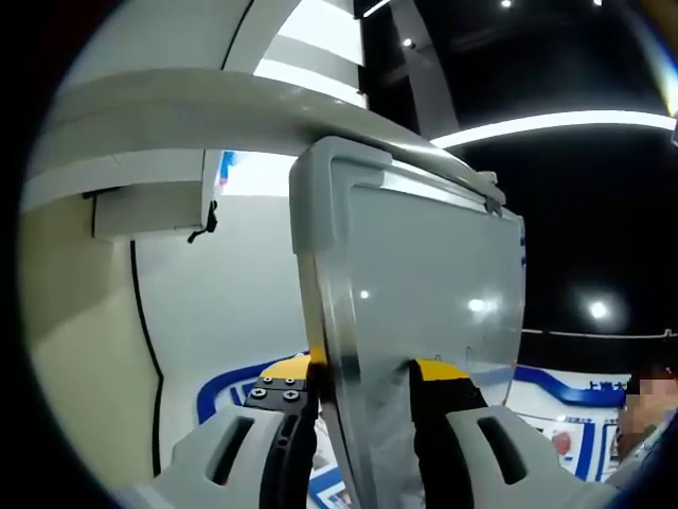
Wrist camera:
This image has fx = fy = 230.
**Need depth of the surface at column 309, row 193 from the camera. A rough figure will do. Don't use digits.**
eight centimetres

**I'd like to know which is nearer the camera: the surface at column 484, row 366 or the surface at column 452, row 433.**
the surface at column 452, row 433

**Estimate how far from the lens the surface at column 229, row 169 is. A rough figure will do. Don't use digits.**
one hundred sixteen centimetres

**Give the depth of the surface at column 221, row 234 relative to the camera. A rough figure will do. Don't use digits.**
one hundred seventeen centimetres

